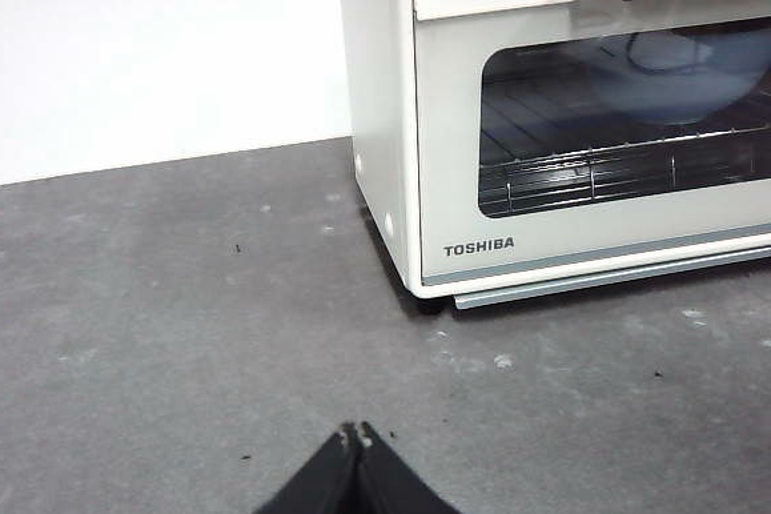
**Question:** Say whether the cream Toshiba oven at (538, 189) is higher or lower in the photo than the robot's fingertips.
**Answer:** Higher.

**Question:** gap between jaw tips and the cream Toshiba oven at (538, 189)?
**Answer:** 25.5 centimetres.

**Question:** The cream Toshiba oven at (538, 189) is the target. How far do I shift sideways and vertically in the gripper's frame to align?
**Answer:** Right: 10.0 centimetres / up: 2.1 centimetres.

